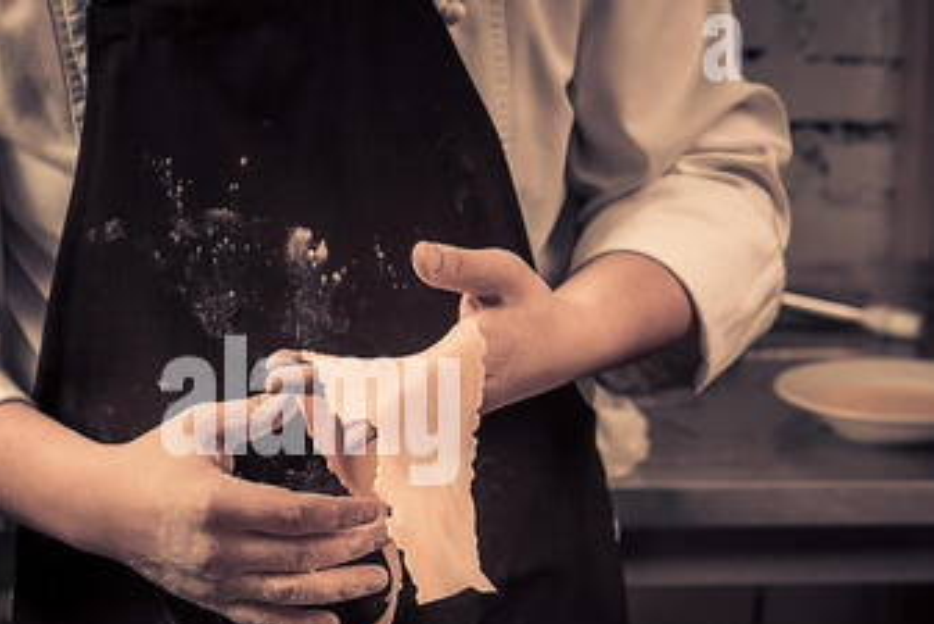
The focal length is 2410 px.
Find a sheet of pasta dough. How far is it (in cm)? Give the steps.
Location: (400, 464)
Opposite edges: (394, 359), (447, 597)
Apparent size = √((447 − 394)² + (597 − 359)²) = 244 px
Real size ≈ 13.7 cm
Distance = focal length × real size ÷ apparent size = 2410 × 13.7 ÷ 244 = 135.3 cm
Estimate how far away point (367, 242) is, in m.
1.345
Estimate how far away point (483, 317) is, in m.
1.312
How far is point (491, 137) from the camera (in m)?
1.351
